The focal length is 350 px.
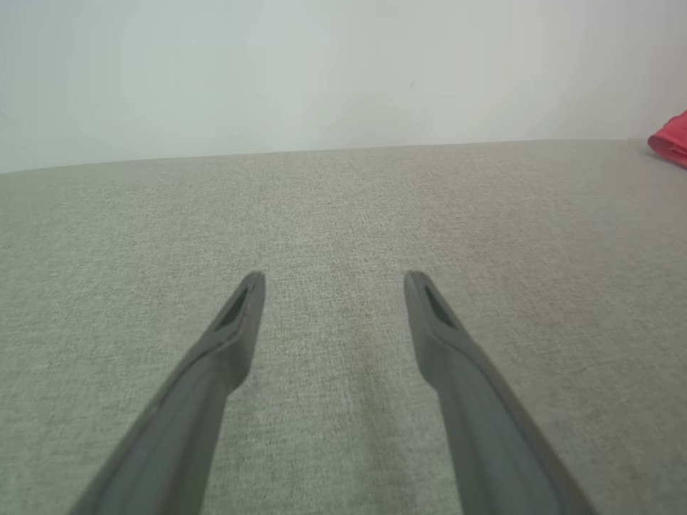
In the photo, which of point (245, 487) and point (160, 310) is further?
point (160, 310)

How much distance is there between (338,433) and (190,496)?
0.078 m

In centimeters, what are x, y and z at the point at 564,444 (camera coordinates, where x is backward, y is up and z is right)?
(-13.1, -7.2, 8.5)

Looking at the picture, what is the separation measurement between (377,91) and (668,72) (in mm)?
508

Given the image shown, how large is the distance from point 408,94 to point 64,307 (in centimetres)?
50.4

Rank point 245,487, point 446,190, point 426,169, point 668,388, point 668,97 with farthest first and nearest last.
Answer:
point 668,97
point 426,169
point 446,190
point 668,388
point 245,487

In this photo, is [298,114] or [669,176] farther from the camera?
[298,114]

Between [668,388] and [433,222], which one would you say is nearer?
[668,388]

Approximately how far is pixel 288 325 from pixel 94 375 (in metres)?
0.087

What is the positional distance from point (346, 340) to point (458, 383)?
0.092 metres

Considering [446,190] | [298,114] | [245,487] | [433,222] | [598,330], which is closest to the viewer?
[245,487]

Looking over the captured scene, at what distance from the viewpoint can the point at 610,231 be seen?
0.782ft

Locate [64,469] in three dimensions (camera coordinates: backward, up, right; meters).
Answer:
(-0.115, -0.077, -0.101)

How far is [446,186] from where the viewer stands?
0.933 feet

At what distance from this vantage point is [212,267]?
19.6cm

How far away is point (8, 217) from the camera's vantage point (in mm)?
246

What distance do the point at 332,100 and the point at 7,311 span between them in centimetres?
45.2

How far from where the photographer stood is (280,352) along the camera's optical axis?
0.154 metres

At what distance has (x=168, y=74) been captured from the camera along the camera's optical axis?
1.462 feet

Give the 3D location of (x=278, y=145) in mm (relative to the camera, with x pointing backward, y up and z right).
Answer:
(-525, 168, -97)

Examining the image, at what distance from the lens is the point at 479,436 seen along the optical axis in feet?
0.207

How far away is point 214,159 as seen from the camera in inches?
13.29

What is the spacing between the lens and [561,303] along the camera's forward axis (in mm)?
184
